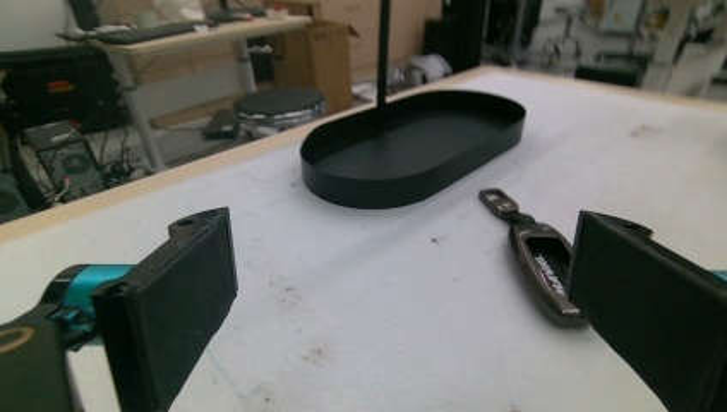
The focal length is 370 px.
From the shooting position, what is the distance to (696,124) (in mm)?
465

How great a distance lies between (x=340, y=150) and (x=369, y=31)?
276.4cm

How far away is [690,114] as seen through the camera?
0.50 meters

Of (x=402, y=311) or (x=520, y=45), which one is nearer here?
(x=402, y=311)

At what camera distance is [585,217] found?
0.300ft

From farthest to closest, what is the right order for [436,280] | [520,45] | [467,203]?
[520,45] → [467,203] → [436,280]

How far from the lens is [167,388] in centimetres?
6.4

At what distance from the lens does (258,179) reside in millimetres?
383

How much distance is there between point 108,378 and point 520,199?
32.3 cm

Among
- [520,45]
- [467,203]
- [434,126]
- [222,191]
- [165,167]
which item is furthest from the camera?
[520,45]

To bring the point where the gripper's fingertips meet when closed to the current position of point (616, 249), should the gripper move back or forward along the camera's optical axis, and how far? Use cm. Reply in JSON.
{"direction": "back", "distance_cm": 3.2}

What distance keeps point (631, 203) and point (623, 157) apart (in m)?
0.10

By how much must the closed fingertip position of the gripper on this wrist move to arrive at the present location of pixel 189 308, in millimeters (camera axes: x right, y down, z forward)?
(-43, 12, -42)

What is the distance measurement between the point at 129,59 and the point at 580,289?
70.98 inches

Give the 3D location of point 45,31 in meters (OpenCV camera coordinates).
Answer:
(-1.890, -1.035, 2.197)

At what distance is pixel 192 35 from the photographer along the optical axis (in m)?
1.28

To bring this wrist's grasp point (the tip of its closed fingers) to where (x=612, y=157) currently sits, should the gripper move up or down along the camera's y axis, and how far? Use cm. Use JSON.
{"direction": "up", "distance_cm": 6.0}

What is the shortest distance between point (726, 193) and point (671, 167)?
52mm

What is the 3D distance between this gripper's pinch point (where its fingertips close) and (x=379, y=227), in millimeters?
192

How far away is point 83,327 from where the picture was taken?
0.06 m

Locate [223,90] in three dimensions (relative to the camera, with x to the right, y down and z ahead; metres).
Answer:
(-0.719, -0.595, 1.905)

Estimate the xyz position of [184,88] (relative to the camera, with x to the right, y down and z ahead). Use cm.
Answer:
(-86.0, -56.4, 177.5)

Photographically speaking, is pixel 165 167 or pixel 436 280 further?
pixel 165 167

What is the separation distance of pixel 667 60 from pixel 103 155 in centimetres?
271.9

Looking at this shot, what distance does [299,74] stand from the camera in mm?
2139

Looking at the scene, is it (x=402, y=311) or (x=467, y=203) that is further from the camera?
(x=467, y=203)

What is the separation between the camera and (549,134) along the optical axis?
451 millimetres
